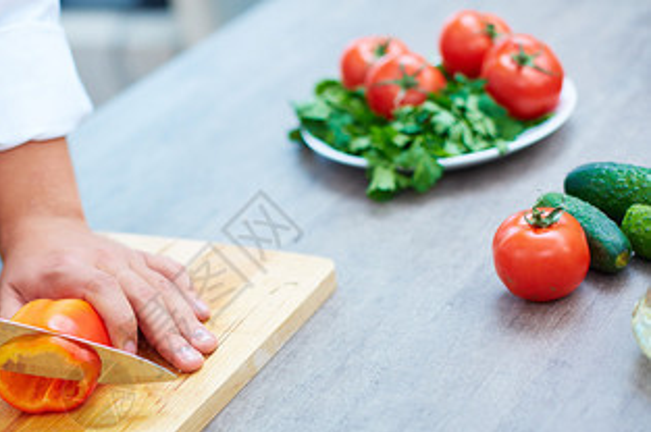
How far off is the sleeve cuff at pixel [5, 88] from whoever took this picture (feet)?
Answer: 4.0 ft.
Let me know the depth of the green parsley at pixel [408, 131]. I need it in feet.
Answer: 4.2 ft.
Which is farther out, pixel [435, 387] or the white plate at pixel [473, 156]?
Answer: The white plate at pixel [473, 156].
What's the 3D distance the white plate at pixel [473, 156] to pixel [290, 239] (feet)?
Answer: 0.6 ft.
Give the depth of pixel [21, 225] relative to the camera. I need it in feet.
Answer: 4.0 ft.
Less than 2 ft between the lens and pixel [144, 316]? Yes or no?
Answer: No.
